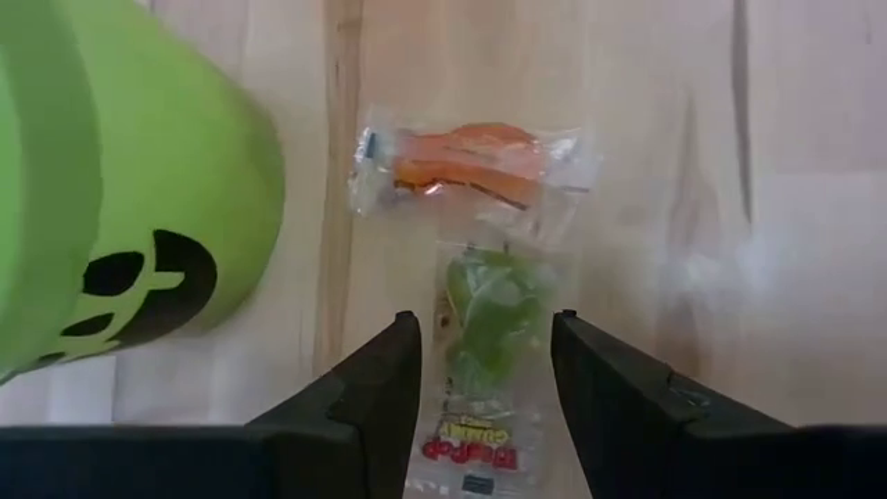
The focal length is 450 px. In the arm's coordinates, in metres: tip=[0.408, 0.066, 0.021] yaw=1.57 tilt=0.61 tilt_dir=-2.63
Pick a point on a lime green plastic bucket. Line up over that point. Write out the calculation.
Lime green plastic bucket: at (96, 180)
Where the gripper would land: (510, 332)
Gap right in the picture ≈ -0.067 m
Gap up in the picture ≈ 0.031 m
Picture right, in the arm's axes = (cos(yaw), sin(yaw)) = (cos(1.57), sin(1.57)) = (0.001, 1.000)
Picture up, in the arm's axes = (-sin(yaw), cos(yaw)) = (-1.000, 0.001)
Move = gap right * picture right + gap up * picture up = -0.067 * (0.001, 1.000) + 0.031 * (-1.000, 0.001) = (-0.031, -0.067) m
New position = tip + move = (0.408, 0.066) + (-0.031, -0.067) = (0.377, -0.001) m
Distance to move = sqrt((-0.031)^2 + (-0.067)^2) = 0.074 m
Already lined up (within 0.02 m)? 0.074 >= 0.02, so no
